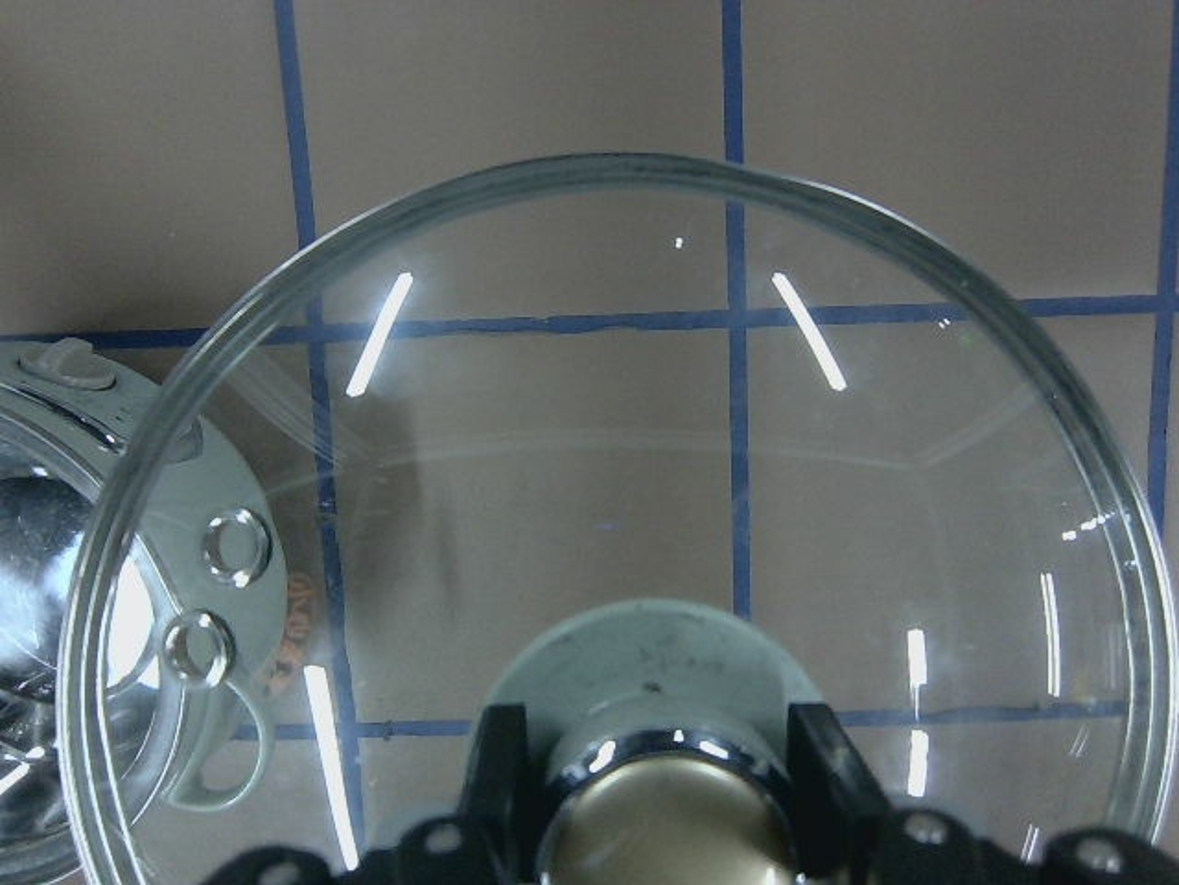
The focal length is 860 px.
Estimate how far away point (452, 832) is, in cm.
11.2
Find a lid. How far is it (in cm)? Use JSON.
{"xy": [549, 391], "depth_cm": 48.0}
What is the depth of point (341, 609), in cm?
50.3
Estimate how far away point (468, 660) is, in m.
0.507
